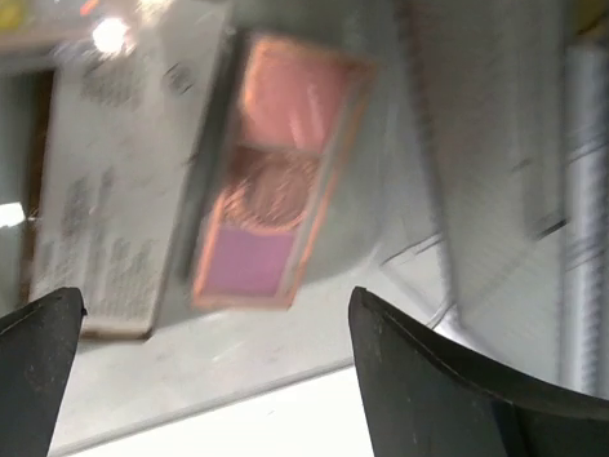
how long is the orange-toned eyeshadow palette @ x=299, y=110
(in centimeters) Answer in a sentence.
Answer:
My estimate is 10.3 cm.
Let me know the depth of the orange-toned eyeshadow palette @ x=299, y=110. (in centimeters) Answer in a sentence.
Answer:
That's 17.3 cm.
